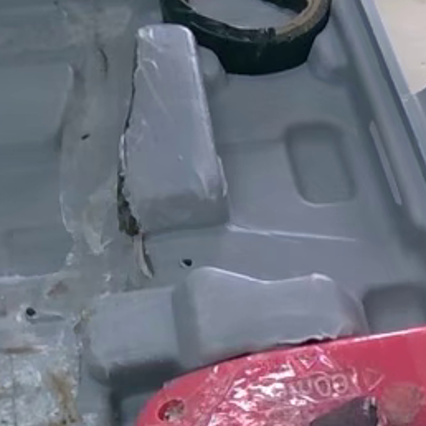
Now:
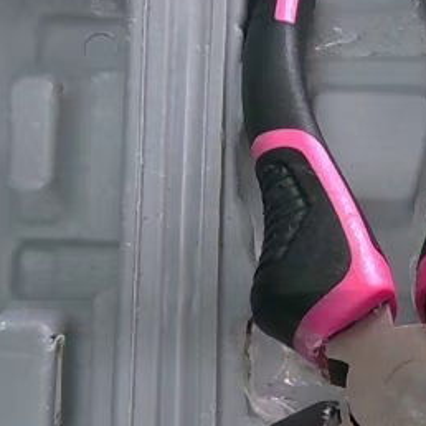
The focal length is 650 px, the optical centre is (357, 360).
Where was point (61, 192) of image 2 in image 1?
out of view
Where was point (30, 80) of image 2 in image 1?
out of view
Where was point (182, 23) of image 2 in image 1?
out of view
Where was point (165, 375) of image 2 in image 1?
out of view
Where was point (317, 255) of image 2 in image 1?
out of view
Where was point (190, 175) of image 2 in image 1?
out of view
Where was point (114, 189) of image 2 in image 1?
out of view
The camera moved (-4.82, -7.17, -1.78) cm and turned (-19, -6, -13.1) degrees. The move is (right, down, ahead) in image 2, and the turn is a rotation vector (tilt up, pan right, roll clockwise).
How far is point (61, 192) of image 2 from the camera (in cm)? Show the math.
In image 1: out of view, so can't triangulate
Depth ≈ 14.3 cm
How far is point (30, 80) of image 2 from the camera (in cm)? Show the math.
In image 1: out of view, so can't triangulate
Depth ≈ 14.7 cm
